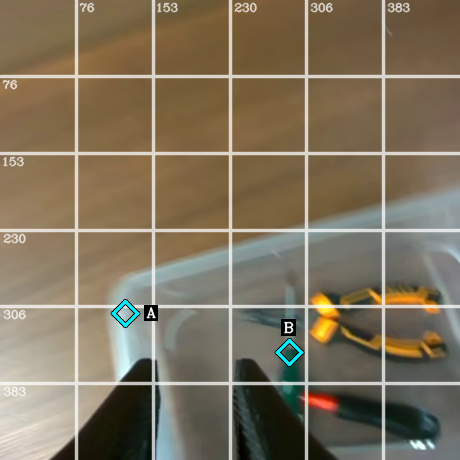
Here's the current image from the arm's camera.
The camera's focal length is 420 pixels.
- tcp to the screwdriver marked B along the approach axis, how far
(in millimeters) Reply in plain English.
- In the gripper's forward direction, the gap from the tips to the screwdriver marked B measures 195 millimetres.
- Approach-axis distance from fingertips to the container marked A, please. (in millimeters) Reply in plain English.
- Looking down the gripper's axis, the fingertips are behind the container marked A by 145 millimetres.
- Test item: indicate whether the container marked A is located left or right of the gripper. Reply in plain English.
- For alignment with the container marked A, the direction of travel is left.
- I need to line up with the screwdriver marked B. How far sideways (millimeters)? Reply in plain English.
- The horizontal offset in the image from the tool tip to the screwdriver marked B is 74 millimetres to the right.
